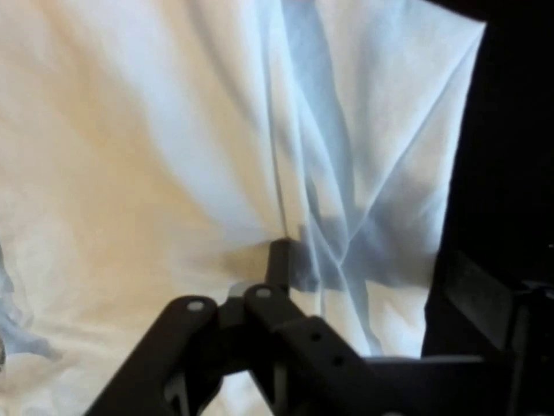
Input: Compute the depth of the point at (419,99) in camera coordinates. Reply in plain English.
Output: 5.5in or so.
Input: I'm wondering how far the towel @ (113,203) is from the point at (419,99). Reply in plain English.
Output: Approximately 4.8in.
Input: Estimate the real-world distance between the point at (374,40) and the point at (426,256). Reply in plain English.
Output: Estimated: 3.2in.
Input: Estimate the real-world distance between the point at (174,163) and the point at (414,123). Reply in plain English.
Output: Roughly 3.4in in a straight line.
